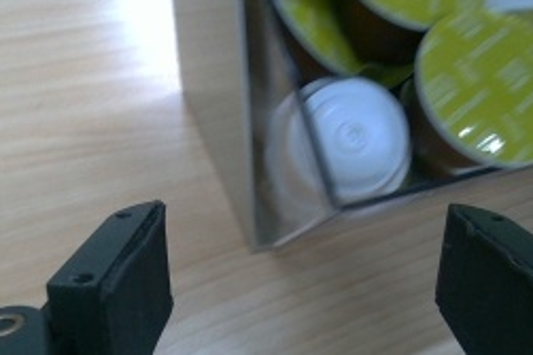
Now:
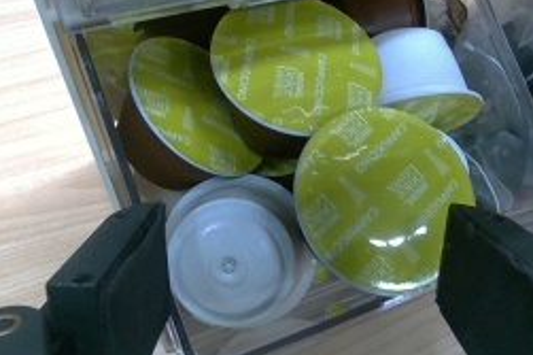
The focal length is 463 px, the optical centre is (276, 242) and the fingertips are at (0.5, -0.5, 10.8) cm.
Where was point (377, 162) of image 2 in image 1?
[486, 53]
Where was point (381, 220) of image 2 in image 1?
[489, 100]
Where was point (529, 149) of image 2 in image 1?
out of view
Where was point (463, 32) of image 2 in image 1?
out of view
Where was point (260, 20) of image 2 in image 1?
out of view
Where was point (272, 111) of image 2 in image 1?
[394, 7]
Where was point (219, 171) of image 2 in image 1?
[335, 66]
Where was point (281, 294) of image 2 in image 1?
[391, 169]
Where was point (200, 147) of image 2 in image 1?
[321, 43]
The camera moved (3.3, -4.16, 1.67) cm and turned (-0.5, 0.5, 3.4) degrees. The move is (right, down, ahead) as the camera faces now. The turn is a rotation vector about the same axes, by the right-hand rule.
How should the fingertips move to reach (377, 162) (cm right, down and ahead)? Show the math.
Match in image 1: (486, 53)
Lens distortion: small
With the camera's turn undone = (486, 53) rotated by (0.5, -0.5, -3.4) degrees = (470, 37)
Shift in y = 37 - 162 = -125 px
Pixels from centre = 37 - 242 = -205 px
Depth = (focal length * move down - pixels from centre * move ahead) / shift = (463 * (-4.16) - (-205) * 1.67) / (-125) = (-1926.08 - (-342.35)) / (-125) = -1583.73 / (-125) = 12.7 cm
Right of the camera = (x - centre x) * depth / focal length = (377 - 276) * 12.7 / 463 = 2.8 cm
Down from the camera = (y - centre y) * depth / focal length = (162 - 242) * 12.7 / 463 = -2.2 cm
Offset = (right, down, depth) - fingertips = (2.8, -2.2, 12.7) - (0.5, -0.5, 10.8) = (2.3, -1.7, 1.9) cm
Between the fingers? no
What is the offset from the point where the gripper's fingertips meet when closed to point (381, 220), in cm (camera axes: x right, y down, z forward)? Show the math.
Match in image 1: (489, 100)
Lens distortion: small
With the camera's turn undone = (489, 100) rotated by (0.5, -0.5, -3.4) degrees = (476, 84)
Shift in y = 84 - 220 = -136 px
Pixels from centre = 84 - 242 = -158 px
Depth = (focal length * move down - pixels from centre * move ahead) / shift = (463 * (-4.16) - (-158) * 1.67) / (-136) = (-1926.08 - (-263.86)) / (-136) = -1662.22 / (-136) = 12.2 cm
Right of the camera = (x - centre x) * depth / focal length = (381 - 276) * 12.2 / 463 = 2.8 cm
Down from the camera = (y - centre y) * depth / focal length = (220 - 242) * 12.2 / 463 = -0.6 cm
Offset = (right, down, depth) - fingertips = (2.8, -0.6, 12.2) - (0.5, -0.5, 10.8) = (2.3, -0.1, 1.4) cm
Between the fingers? no
